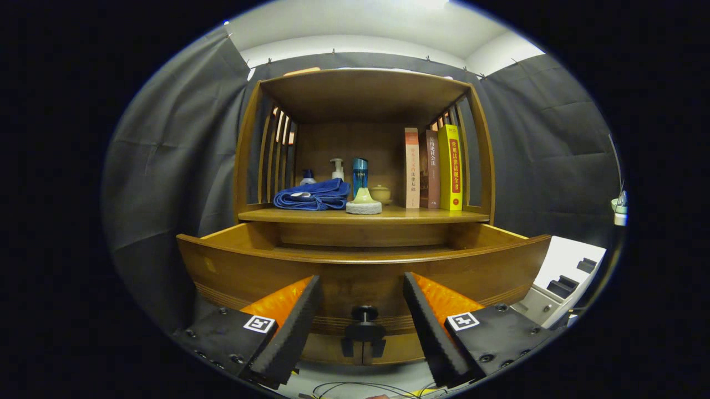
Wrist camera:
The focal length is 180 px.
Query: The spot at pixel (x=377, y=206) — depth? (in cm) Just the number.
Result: 37.9
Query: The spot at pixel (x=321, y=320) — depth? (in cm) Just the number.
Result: 16.1
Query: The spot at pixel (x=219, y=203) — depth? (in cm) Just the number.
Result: 81.5
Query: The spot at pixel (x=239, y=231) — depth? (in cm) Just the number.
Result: 30.3
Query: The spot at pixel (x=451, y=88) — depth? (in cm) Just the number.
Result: 34.6
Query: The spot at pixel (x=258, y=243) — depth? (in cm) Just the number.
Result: 37.6
